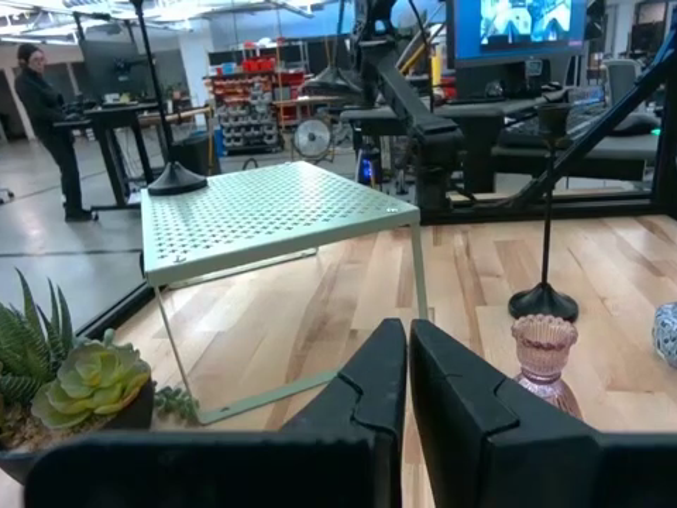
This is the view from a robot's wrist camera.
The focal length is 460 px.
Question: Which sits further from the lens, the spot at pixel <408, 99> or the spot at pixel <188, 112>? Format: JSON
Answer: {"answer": "spot at pixel <188, 112>"}

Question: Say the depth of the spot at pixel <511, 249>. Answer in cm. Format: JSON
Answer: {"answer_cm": 63}

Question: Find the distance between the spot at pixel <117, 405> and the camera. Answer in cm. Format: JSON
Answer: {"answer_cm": 31}

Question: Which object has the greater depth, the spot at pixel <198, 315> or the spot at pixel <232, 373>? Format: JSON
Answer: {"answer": "spot at pixel <198, 315>"}

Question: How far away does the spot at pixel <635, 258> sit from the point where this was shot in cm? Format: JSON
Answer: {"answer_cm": 57}

